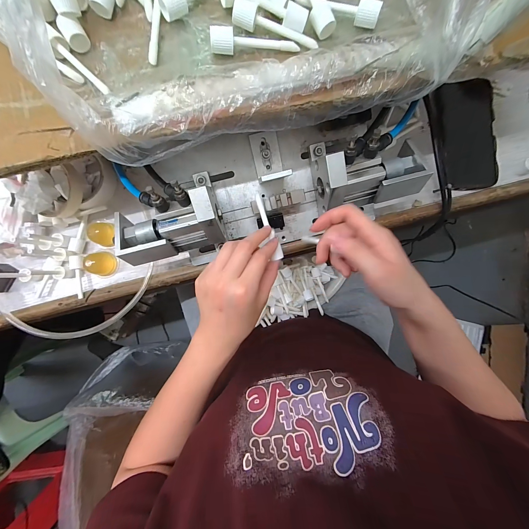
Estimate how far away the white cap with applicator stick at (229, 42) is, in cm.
22.0
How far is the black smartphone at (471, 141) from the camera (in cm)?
36.8
